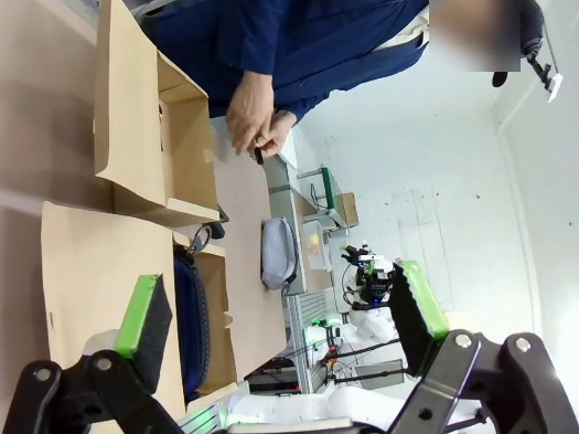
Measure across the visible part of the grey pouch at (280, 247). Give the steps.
Real size ≈ 21.0 cm
Edge pixels: (280, 219), (280, 288)
Size in pixels = 288 − 219 = 69 px
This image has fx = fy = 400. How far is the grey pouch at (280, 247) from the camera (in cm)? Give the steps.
Distance = focal length × real size ÷ size in pixels = 400 × 21.0 ÷ 69 = 121.7 cm
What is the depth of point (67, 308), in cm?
32.8
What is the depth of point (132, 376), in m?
0.087
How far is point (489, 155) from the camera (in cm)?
351.5
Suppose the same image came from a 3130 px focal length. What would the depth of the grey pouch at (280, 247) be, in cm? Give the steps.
Distance = focal length × real size ÷ size in pixels = 3130 × 21.0 ÷ 69 = 952.6 cm
